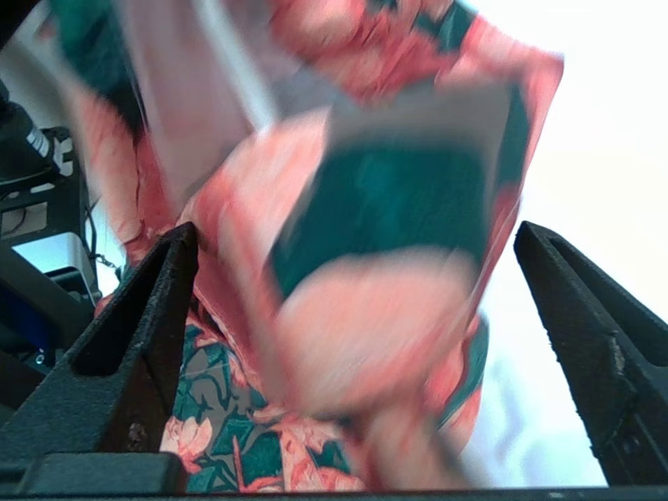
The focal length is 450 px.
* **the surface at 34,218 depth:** 58.3 centimeters
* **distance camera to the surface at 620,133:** 38.6 centimeters
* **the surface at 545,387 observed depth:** 31.8 centimeters
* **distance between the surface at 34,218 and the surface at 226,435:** 43.1 centimeters
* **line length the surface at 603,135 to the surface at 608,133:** 0.4 centimeters
